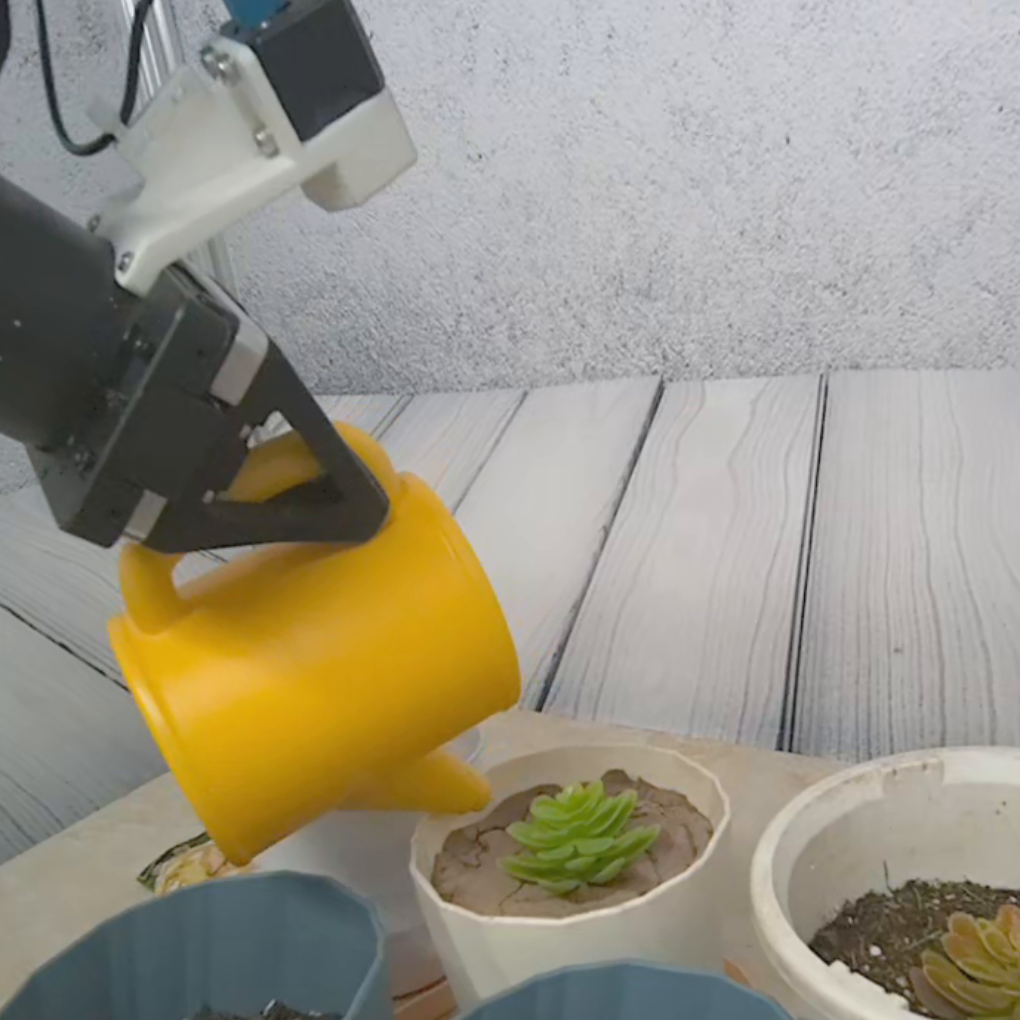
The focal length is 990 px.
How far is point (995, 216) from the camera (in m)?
0.597
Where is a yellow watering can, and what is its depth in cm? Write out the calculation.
Pixel: (310, 666)
Endpoints: (161, 752), (485, 576)
Size in the image = √((485 − 161)² + (752 − 576)²) = 369 px
True size ≈ 11.8 cm
Depth = focal length × true size ÷ size in the image = 990 × 11.8 ÷ 369 = 31.7 cm
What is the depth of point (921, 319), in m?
0.643
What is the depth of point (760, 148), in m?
0.648
